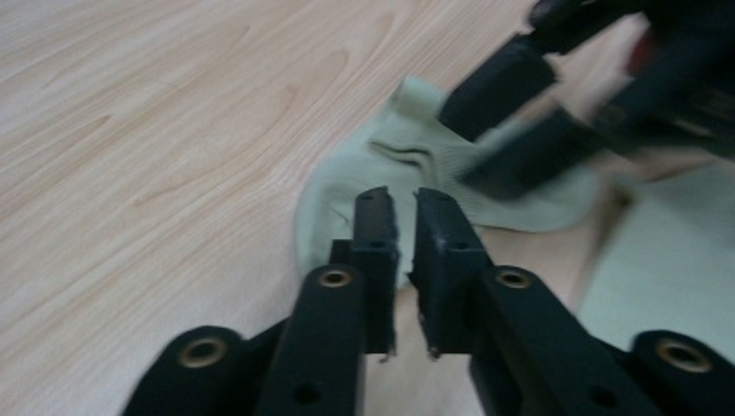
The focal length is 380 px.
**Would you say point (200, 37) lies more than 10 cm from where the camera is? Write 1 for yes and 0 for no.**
1

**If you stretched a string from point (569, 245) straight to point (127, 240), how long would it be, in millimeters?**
about 183 mm

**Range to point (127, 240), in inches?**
about 6.1 in

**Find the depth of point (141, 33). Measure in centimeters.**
about 23.3 cm

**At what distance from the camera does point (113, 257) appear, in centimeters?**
about 15.0 cm

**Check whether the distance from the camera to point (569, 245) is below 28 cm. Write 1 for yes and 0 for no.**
1

